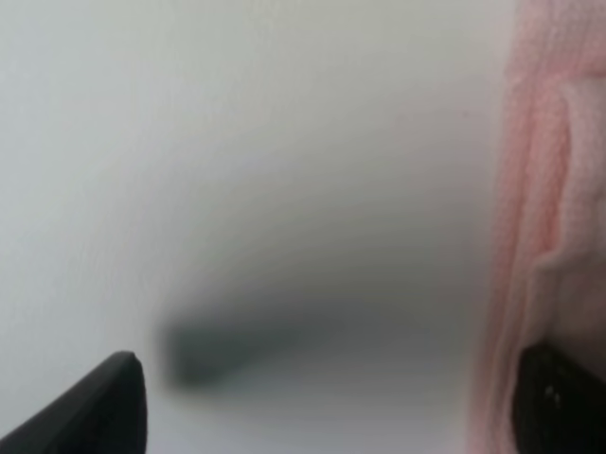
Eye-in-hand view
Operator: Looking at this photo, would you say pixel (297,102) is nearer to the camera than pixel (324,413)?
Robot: Yep
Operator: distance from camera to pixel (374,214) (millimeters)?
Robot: Approx. 107 mm
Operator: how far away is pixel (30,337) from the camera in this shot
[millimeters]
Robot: Approx. 124 mm
